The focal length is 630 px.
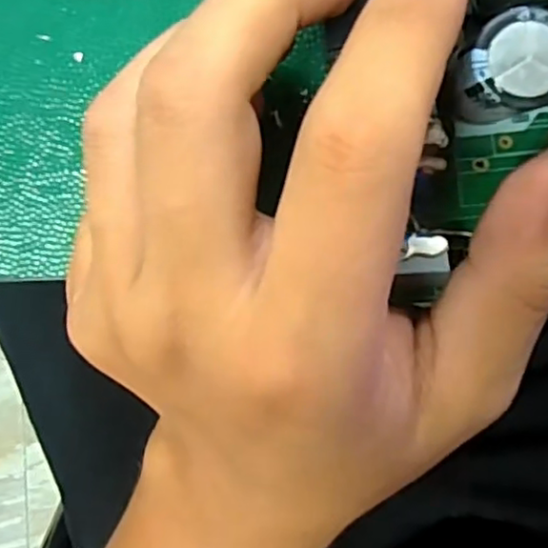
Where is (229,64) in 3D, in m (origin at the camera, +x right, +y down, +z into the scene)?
(-0.007, -0.034, 0.097)

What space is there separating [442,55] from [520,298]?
5.1 cm

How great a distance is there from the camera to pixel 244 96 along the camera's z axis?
10.1 centimetres

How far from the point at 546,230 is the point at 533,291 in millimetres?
13

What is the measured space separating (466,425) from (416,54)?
0.264 feet

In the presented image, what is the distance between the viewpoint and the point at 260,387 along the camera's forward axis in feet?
0.38

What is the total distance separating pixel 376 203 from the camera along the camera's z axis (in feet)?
0.32

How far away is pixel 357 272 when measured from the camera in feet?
0.34

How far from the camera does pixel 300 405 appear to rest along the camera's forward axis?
0.12m

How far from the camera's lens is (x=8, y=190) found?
0.500 feet

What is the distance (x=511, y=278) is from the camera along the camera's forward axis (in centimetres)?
12.5

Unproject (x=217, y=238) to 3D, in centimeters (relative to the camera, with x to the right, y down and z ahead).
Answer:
(-1.0, -0.6, 10.8)

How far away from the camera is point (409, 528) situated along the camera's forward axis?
346 millimetres

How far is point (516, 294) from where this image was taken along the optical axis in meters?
0.13

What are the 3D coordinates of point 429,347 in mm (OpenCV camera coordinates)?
(32, 14, 142)
